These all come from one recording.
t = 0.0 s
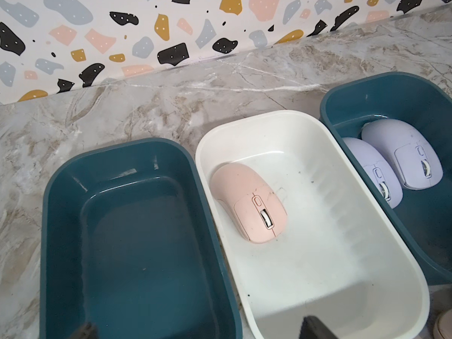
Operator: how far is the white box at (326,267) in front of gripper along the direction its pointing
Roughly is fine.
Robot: 16cm forward.
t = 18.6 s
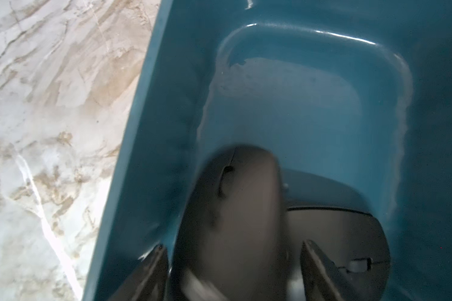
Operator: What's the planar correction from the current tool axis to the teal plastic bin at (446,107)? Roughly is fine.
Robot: Slide 12cm right and 5cm up.
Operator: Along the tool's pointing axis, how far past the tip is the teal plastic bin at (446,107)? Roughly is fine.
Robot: Roughly 4cm.
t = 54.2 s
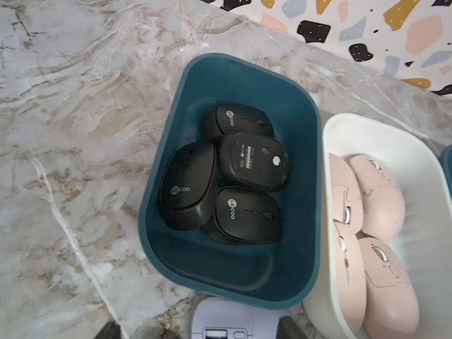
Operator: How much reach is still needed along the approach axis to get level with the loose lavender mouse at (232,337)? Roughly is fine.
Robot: I'd say 8cm.
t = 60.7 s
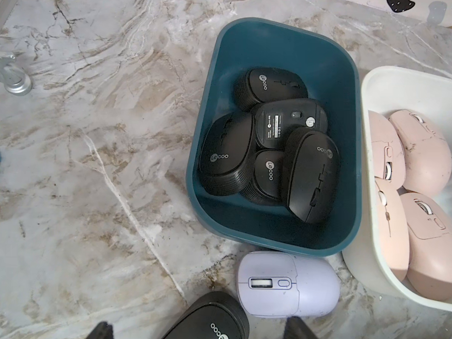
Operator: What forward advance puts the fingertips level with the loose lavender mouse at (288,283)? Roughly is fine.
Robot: 11cm more.
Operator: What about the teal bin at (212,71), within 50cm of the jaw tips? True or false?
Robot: true
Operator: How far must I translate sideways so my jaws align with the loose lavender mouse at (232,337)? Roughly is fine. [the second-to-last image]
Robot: Probably 3cm right.
